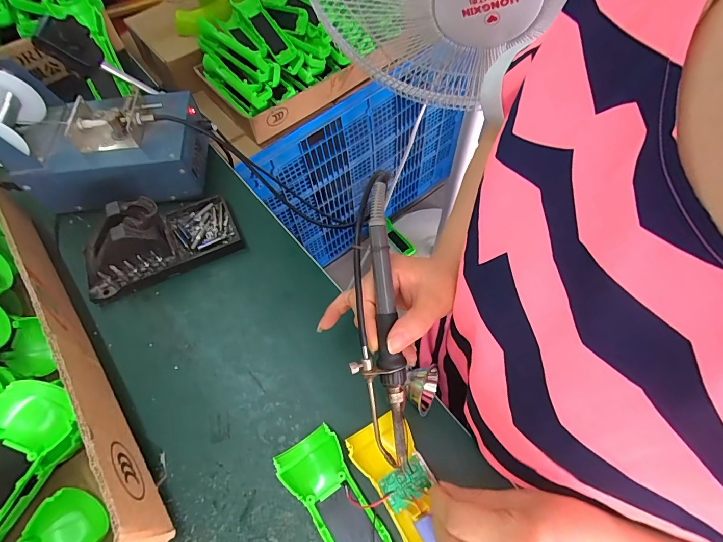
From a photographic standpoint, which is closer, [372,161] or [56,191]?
[56,191]

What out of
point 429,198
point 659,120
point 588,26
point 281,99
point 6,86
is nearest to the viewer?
point 659,120

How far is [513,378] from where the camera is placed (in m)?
0.240

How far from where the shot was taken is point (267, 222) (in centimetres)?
43.9

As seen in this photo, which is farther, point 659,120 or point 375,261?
point 375,261

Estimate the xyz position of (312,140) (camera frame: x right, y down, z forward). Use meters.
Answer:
(-0.104, -0.278, 0.808)

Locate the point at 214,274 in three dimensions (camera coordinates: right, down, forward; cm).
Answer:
(-16.0, 0.4, 41.4)

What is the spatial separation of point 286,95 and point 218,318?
0.499 m

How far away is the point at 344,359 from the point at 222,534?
0.548 ft

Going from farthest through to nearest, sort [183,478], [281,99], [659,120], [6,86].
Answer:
[281,99], [6,86], [183,478], [659,120]

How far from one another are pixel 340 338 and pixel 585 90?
0.276 metres

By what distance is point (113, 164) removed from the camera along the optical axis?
1.301 ft

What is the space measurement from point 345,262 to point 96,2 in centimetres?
89.3

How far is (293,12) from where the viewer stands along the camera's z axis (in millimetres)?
707

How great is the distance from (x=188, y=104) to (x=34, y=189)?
0.191m

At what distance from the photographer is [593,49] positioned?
0.206 meters

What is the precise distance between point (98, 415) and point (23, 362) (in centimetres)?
12.8

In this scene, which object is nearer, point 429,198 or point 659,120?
point 659,120

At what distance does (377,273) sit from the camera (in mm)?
273

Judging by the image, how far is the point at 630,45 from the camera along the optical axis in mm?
193

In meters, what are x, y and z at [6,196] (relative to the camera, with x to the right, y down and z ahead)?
(-0.394, -0.083, 0.422)

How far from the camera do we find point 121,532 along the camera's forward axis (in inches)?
9.31

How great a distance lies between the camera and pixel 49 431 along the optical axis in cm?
28.8
